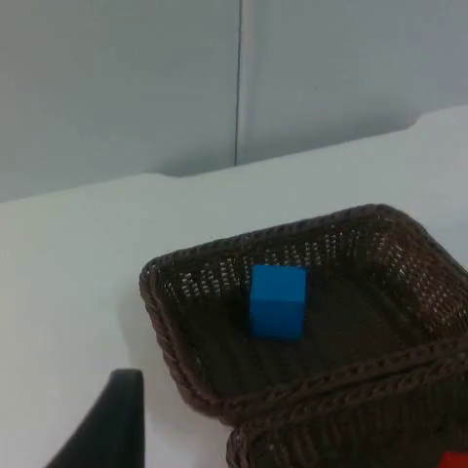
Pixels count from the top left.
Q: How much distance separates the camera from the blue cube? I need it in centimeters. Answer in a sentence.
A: Its depth is about 55.6 cm.
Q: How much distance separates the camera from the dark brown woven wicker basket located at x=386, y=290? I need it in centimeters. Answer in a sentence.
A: Its depth is about 61.7 cm.
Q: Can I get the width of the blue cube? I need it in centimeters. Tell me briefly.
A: About 4.8 cm.
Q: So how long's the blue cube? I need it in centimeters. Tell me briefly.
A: 6.8 cm, roughly.
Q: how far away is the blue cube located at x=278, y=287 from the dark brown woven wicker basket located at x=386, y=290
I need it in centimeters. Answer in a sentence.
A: The distance is about 13.7 cm.
